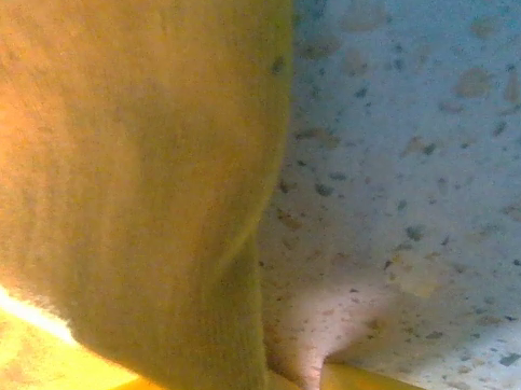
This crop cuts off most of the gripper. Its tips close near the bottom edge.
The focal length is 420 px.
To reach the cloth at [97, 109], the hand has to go left.
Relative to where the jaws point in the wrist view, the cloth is sixty-two millimetres up.
